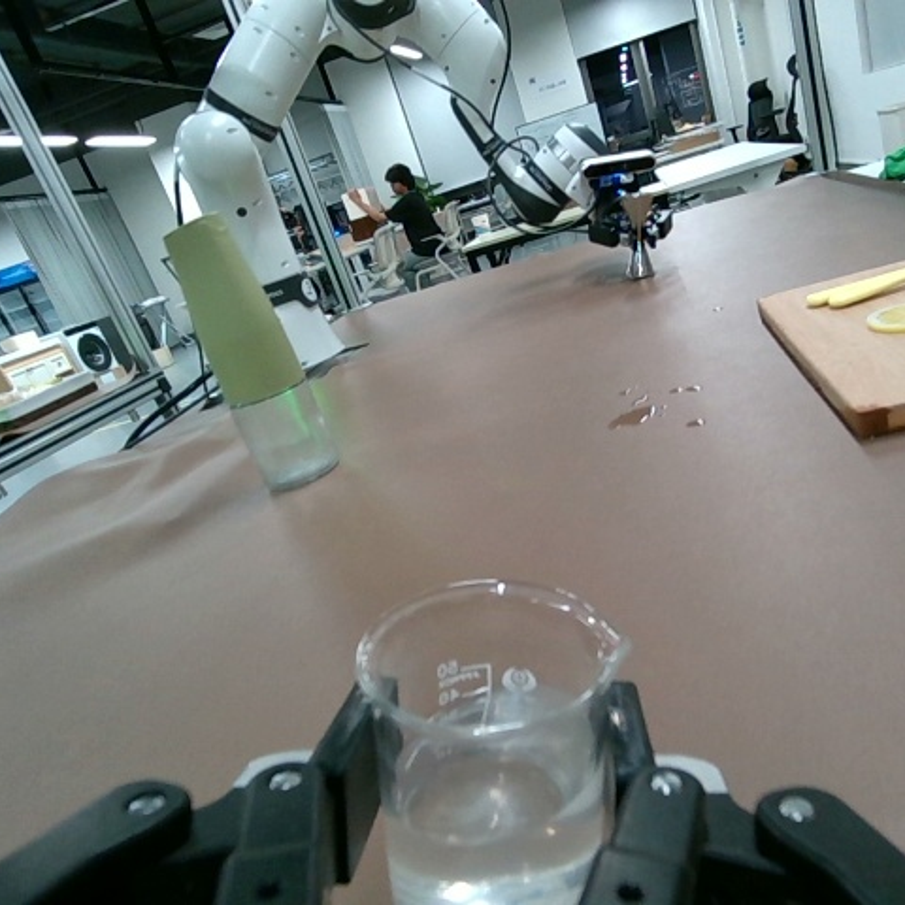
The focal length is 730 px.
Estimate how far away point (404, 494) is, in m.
0.55
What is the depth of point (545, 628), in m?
0.17
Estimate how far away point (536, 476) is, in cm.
50.7
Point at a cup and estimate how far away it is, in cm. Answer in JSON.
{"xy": [487, 677], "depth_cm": 16.4}
